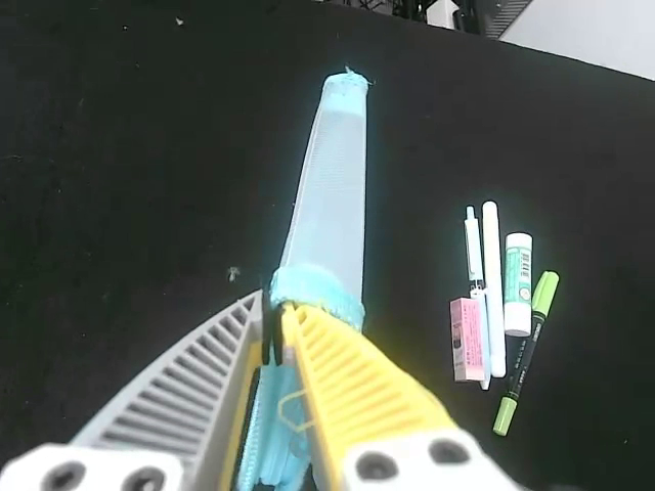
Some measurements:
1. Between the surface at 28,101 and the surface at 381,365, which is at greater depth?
the surface at 28,101
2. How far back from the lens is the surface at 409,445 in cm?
~7.7cm
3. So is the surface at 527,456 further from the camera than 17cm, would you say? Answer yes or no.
yes
